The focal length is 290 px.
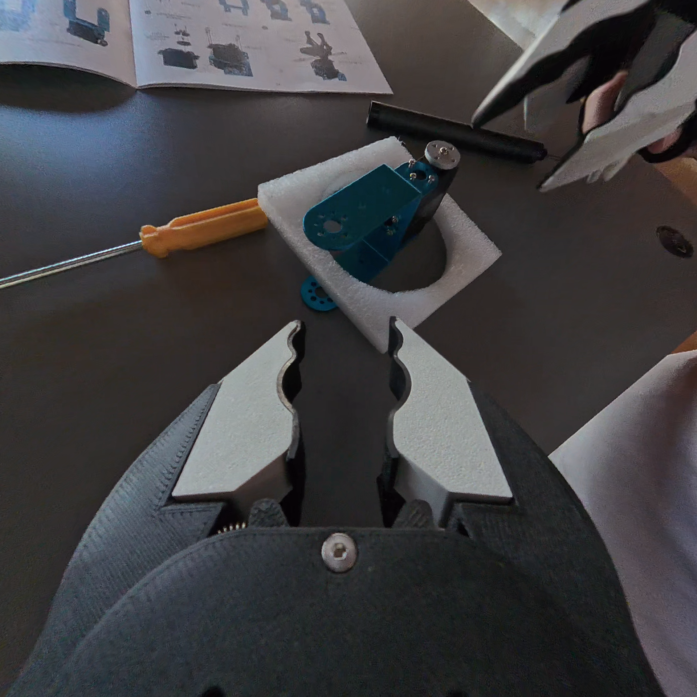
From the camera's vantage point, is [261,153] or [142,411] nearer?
[142,411]

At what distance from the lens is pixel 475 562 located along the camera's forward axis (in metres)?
0.049

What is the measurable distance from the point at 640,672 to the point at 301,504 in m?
0.114

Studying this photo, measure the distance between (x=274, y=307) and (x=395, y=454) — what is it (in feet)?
0.398

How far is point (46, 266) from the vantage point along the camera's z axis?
0.150 m

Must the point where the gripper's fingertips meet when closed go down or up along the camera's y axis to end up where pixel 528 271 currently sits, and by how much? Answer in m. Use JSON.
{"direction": "up", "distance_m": 0.042}

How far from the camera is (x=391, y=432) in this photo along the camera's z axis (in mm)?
77

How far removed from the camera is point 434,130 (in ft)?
0.802

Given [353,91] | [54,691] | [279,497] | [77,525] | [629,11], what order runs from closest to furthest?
1. [54,691]
2. [279,497]
3. [77,525]
4. [629,11]
5. [353,91]

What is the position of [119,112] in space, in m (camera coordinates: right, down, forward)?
(-0.159, -0.164, 0.203)

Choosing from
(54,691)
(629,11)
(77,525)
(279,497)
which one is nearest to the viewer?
(54,691)

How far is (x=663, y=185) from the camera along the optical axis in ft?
0.957

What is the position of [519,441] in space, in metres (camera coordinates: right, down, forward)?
(0.043, 0.024, 0.074)

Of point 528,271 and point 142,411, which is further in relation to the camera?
point 528,271

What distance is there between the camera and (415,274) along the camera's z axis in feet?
0.637

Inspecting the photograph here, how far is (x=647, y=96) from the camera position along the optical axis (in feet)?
0.455

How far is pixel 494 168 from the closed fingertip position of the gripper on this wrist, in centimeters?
21.6

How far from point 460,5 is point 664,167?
281.3 cm

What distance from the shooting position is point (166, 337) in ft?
0.494

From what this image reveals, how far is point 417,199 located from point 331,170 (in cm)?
7.2

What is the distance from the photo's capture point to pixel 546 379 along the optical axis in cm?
18.2

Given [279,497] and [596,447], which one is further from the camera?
[596,447]

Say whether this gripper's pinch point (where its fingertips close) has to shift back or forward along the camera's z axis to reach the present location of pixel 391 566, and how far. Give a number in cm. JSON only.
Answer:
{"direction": "back", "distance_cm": 10.4}

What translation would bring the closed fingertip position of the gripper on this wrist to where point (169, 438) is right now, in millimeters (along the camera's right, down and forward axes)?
(-46, 37, -77)

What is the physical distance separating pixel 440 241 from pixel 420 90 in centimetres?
18.7

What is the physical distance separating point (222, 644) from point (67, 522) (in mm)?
124

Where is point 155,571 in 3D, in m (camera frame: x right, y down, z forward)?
(-0.032, 0.037, 0.048)
